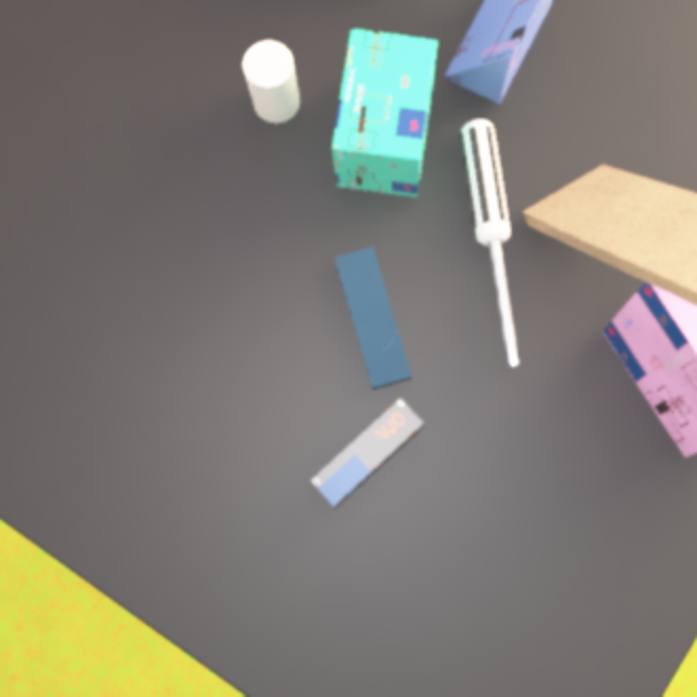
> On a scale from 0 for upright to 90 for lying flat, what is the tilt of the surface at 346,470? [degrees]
~90°.
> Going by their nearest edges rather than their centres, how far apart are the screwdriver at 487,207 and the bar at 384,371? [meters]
~0.06 m.
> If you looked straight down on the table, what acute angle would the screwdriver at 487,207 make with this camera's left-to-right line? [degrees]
~83°.
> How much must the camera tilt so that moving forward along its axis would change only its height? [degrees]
~11°.
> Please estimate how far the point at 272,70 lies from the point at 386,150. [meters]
~0.09 m.
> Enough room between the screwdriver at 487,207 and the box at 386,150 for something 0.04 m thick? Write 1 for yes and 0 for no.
0
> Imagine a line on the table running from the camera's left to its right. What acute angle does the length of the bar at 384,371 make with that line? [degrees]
~74°.
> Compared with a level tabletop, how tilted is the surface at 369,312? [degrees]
~0°.
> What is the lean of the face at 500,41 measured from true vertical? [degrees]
~29°.
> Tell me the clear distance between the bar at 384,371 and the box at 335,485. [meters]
~0.01 m.
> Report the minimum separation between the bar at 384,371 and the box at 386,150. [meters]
~0.04 m.
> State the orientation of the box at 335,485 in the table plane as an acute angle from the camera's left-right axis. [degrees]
~42°.
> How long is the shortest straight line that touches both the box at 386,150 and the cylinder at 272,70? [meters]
~0.03 m.
